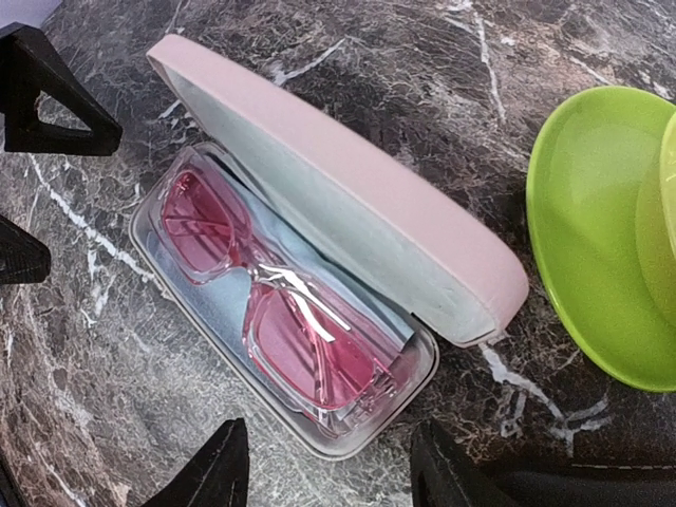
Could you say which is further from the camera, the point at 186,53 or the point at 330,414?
the point at 330,414

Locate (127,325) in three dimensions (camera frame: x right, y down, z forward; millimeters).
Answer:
(-114, 41, 181)

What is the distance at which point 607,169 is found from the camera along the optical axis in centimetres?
13.8

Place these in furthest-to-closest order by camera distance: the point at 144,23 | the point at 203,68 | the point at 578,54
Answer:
the point at 144,23 → the point at 578,54 → the point at 203,68

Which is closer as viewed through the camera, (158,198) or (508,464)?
(508,464)

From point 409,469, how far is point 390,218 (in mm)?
119

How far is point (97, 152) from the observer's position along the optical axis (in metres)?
0.149

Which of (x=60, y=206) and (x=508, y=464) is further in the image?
(x=60, y=206)

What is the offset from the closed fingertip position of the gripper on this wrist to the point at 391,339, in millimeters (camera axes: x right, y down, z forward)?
(23, -20, 37)

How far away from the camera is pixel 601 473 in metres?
0.094

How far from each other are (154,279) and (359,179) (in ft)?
0.488

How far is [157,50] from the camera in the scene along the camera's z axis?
0.114 meters

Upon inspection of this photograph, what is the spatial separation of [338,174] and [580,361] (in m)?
0.136

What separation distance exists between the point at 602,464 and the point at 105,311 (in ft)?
0.911

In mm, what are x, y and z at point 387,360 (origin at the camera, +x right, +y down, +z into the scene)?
(22, 39, 129)

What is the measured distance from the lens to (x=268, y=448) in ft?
0.493

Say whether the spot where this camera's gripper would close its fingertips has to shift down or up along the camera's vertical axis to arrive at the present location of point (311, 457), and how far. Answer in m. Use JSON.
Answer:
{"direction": "down", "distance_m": 0.040}

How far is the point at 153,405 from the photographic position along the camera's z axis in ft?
0.548

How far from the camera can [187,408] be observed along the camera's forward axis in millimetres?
163

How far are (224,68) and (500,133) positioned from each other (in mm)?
133

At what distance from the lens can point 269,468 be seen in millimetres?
148

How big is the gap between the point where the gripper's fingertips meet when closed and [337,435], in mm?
46

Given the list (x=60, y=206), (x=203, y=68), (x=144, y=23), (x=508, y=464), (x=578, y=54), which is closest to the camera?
(x=203, y=68)

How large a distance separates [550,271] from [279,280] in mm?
109

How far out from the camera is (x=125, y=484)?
160 mm

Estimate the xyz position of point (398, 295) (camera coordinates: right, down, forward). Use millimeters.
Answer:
(25, 15, 127)

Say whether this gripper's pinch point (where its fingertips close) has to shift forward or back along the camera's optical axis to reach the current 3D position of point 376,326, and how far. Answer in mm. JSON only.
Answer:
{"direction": "forward", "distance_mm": 39}
